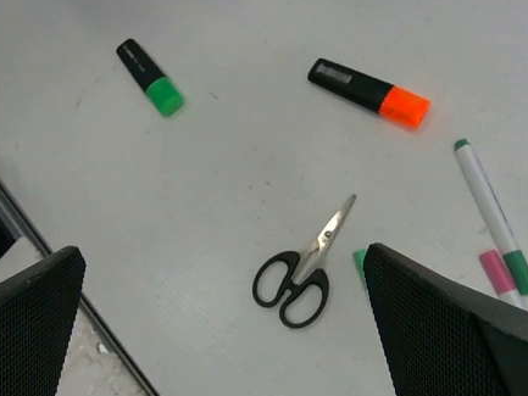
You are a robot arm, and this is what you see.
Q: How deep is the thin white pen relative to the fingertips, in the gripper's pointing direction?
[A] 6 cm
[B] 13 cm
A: B
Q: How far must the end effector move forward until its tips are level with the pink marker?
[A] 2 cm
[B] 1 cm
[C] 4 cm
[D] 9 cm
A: D
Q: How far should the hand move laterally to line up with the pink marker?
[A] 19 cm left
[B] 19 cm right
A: B
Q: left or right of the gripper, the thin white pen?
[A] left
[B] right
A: B
